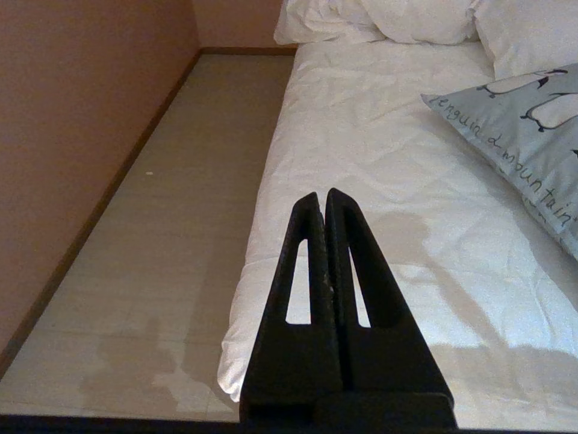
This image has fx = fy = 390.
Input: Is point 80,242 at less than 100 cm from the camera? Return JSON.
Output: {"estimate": false}
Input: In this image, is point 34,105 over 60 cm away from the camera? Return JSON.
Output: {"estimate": true}
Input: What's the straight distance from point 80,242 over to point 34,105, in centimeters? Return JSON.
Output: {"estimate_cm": 45.6}
